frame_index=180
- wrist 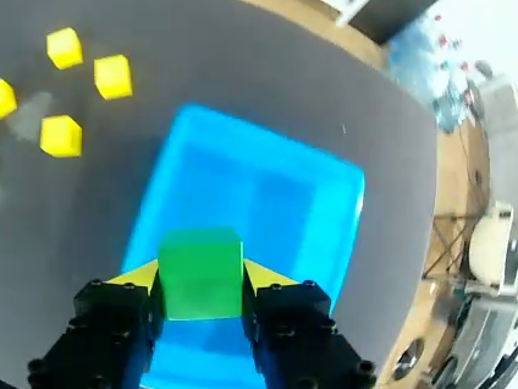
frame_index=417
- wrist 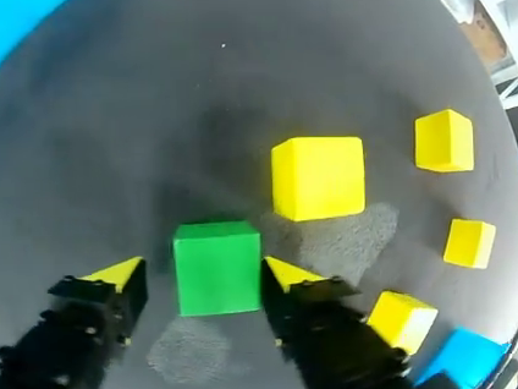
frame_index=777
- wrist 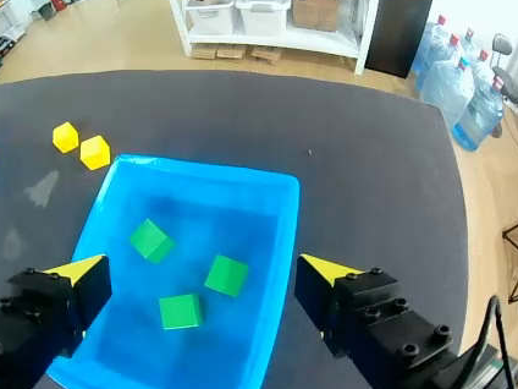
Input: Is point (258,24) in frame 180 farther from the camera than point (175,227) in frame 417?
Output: yes
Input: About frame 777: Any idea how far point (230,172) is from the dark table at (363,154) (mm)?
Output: 182 mm
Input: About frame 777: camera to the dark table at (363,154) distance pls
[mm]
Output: 301 mm
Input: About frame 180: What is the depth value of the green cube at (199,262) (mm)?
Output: 96 mm
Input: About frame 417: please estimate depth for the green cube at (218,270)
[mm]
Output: 83 mm
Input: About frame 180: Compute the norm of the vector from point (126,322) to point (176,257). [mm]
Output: 34 mm
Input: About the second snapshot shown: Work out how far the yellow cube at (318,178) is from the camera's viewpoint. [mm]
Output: 86 mm
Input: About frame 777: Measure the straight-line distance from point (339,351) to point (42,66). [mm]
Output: 2902 mm
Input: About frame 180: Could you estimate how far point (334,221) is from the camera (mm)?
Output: 242 mm
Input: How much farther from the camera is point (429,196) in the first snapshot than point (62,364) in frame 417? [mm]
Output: 319 mm
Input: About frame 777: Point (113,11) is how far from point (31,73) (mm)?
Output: 1132 mm
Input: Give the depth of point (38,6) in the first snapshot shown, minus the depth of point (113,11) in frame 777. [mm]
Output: -1772 mm
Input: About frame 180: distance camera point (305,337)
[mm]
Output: 71 mm
